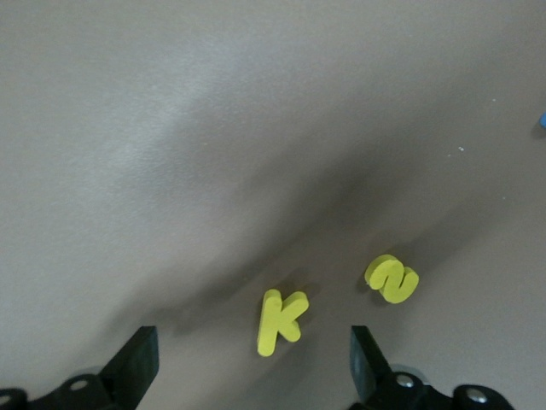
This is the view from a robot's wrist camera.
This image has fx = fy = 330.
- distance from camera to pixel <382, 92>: 156 millimeters.
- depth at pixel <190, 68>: 147 millimeters.
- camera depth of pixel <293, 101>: 153 millimeters.
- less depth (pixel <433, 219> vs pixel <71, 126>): Pixel <71, 126>.
